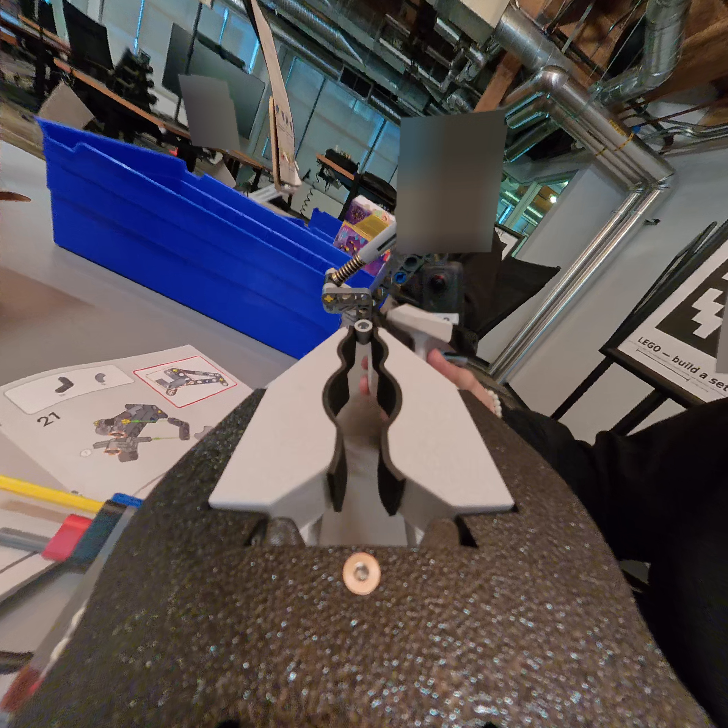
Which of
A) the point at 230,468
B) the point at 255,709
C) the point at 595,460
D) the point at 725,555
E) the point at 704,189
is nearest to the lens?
the point at 255,709

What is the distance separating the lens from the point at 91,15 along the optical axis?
14.369 feet

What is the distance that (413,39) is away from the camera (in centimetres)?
406.1

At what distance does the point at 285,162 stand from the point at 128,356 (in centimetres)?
99.1

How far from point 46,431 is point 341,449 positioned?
0.576 ft

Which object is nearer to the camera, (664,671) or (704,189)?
(664,671)

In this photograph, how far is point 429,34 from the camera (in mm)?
3961

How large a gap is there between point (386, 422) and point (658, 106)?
4.466 metres

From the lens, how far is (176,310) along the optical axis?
31.0 cm

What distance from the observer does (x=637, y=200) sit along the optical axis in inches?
123.22

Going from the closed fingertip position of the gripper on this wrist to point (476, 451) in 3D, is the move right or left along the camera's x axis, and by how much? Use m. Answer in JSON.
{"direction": "right", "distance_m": 0.028}

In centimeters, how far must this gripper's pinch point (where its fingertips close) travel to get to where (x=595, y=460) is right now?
32.5

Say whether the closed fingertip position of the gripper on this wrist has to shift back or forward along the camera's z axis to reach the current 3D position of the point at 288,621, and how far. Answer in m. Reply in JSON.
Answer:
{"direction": "back", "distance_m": 0.108}

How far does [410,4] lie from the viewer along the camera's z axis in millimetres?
3710

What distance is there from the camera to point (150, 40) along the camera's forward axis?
4.559 meters

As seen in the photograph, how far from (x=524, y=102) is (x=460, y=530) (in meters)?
4.138

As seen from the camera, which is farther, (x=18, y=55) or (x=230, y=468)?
(x=18, y=55)

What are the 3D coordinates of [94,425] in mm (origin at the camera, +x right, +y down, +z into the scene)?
(-148, 34, 168)

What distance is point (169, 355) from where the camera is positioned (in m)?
0.249

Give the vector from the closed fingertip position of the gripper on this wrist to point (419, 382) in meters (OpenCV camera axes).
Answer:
(0.018, 0.021, -0.053)

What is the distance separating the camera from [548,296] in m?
3.623

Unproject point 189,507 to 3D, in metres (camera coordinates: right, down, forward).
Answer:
(-0.036, 0.030, 0.064)

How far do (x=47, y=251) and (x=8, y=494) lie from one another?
26.9 cm

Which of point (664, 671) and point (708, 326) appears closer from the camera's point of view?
point (664, 671)

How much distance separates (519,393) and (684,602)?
3.785 metres

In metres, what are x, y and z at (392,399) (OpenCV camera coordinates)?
(0.009, 0.012, 0.099)

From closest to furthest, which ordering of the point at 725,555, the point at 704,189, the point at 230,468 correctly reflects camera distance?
the point at 230,468 < the point at 725,555 < the point at 704,189
